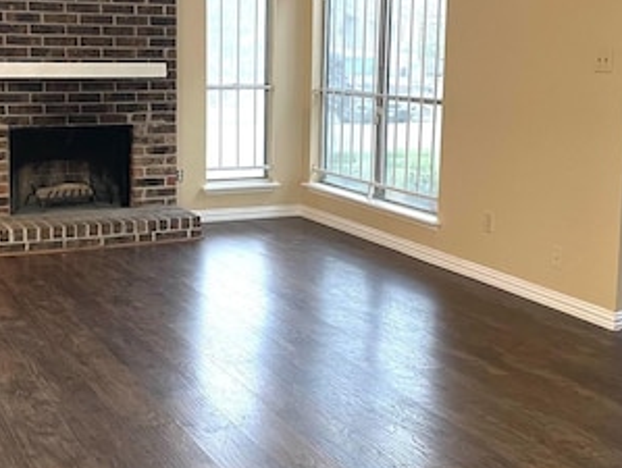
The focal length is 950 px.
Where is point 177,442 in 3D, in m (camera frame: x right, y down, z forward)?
(-0.47, 0.73, 3.32)

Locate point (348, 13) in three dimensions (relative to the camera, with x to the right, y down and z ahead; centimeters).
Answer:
(28, -166, 707)

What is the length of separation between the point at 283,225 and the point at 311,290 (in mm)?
1917

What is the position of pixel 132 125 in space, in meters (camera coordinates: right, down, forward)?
(-1.32, -0.80, 6.88)

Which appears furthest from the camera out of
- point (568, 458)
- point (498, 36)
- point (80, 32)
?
point (80, 32)

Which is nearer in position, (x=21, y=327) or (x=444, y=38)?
(x=21, y=327)

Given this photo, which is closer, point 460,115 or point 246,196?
point 460,115

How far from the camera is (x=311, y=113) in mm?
7548

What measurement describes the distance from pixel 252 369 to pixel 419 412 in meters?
0.79

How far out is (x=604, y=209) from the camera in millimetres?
4785

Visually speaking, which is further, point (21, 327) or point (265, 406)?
point (21, 327)

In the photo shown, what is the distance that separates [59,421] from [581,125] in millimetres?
2984

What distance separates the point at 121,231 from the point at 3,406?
113 inches

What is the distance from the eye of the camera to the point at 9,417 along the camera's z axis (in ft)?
11.4

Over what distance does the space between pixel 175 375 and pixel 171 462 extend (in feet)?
2.74

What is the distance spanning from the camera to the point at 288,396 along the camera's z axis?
149 inches

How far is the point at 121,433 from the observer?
11.1 ft

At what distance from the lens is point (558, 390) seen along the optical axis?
156 inches

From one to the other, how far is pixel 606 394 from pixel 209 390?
1608 mm

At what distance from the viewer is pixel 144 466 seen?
3133mm

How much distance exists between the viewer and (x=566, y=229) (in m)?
5.05

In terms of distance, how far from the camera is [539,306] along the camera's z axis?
519 centimetres

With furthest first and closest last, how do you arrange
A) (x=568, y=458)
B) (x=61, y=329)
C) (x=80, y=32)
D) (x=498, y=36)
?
(x=80, y=32)
(x=498, y=36)
(x=61, y=329)
(x=568, y=458)
